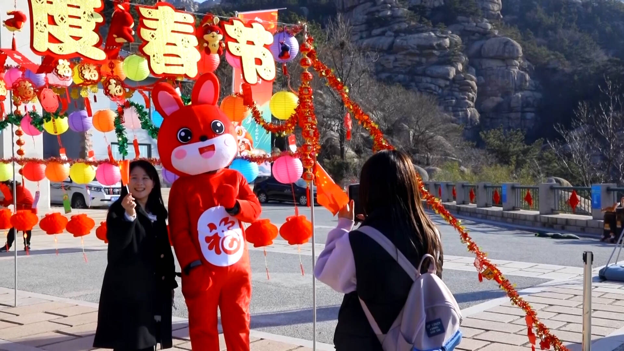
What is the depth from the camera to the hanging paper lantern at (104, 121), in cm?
595.3
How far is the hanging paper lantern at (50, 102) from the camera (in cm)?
575.4
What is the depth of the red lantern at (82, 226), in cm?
521.5
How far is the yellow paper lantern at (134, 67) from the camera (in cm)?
534.0
